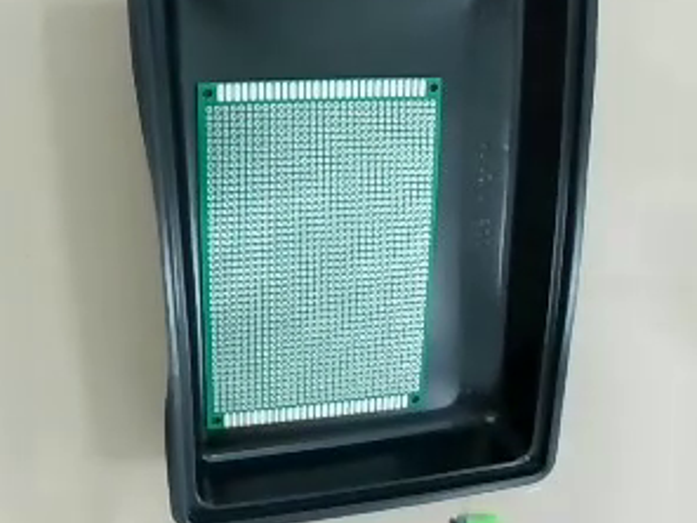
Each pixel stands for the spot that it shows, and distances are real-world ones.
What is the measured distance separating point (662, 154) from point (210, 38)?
0.178m

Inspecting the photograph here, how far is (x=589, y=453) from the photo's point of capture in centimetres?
34.9

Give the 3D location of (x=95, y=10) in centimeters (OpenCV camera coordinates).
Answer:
(-7.4, -7.5, 23.7)

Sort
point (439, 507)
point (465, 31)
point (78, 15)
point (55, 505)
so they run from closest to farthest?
point (78, 15) < point (465, 31) < point (55, 505) < point (439, 507)

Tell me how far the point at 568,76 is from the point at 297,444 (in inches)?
6.15

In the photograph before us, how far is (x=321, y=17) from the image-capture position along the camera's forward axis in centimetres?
25.0

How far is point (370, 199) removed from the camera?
0.910ft

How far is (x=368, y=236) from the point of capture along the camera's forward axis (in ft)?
0.924

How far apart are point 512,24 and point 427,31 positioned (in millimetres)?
29

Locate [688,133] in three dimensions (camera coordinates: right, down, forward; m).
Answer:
(0.134, -0.050, 0.313)

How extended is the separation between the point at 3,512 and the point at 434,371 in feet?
0.544

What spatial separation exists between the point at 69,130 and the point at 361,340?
0.122 metres

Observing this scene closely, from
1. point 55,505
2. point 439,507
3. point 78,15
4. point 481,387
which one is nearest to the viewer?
point 78,15

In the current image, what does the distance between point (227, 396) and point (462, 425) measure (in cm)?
8.9

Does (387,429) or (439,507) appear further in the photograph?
(439,507)

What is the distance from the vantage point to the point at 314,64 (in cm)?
25.6

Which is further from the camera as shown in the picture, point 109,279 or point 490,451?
point 490,451

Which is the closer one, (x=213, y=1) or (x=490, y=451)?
(x=213, y=1)

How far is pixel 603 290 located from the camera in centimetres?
32.3

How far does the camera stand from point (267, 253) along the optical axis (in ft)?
0.896

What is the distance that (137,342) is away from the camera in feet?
0.902

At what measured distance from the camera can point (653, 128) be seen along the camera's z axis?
1.009 ft

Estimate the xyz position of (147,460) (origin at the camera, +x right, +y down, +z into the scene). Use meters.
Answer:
(-0.071, 0.071, 0.290)
